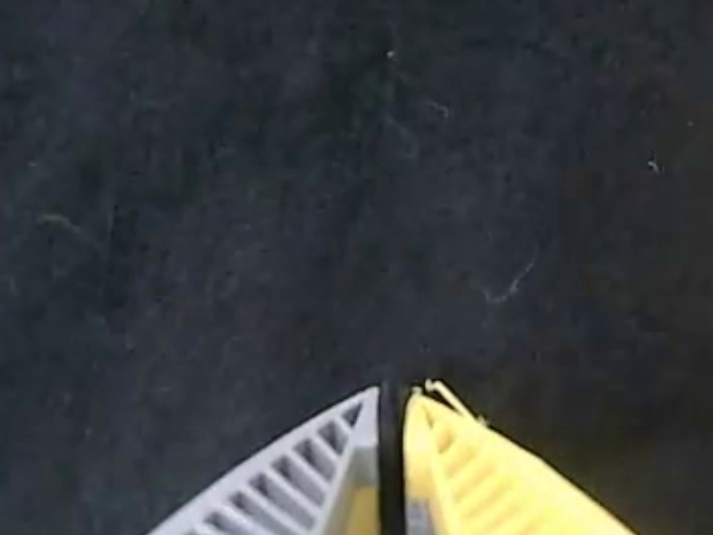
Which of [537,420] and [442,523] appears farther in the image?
[537,420]

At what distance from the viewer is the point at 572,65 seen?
0.140 meters

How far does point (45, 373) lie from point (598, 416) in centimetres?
8.2

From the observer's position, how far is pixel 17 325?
5.59 inches

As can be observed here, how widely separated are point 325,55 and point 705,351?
0.073 metres

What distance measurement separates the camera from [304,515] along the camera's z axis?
0.335ft

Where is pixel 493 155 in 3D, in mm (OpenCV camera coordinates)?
(21, -17, 139)

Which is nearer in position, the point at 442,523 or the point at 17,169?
the point at 442,523

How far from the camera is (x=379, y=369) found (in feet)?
0.450

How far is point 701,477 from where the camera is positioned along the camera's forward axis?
0.435 ft

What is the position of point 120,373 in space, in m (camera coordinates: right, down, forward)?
(-0.035, 0.016, 0.140)

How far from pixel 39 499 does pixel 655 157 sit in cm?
10.4

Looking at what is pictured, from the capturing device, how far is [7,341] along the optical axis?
0.142 meters

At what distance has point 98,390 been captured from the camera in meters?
0.140

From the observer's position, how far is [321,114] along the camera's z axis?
14.2 cm

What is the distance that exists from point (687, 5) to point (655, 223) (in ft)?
0.115

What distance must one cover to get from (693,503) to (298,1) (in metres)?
0.096

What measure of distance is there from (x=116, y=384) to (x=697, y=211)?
9.1 cm

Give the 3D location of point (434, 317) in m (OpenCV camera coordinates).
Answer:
(0.012, 0.007, 0.138)

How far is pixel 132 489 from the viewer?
0.454 feet

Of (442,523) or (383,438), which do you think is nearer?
(442,523)
